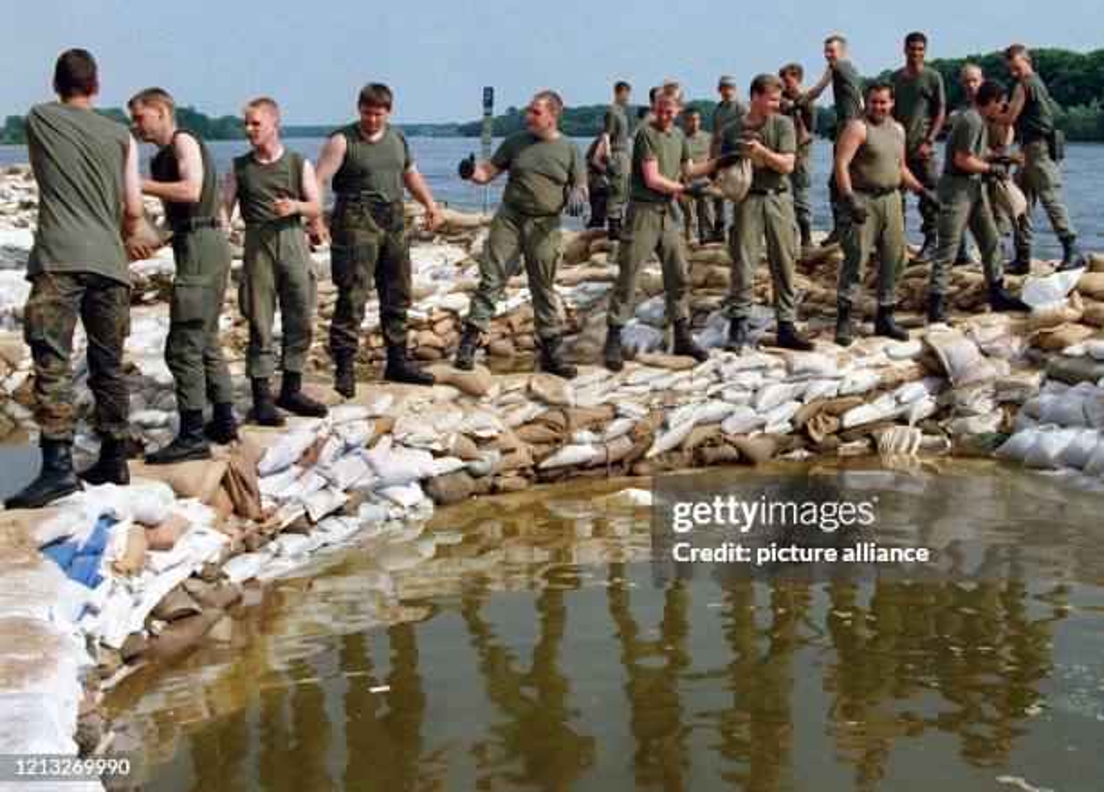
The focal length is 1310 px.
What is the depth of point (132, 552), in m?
5.688
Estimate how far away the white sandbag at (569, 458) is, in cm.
829.7
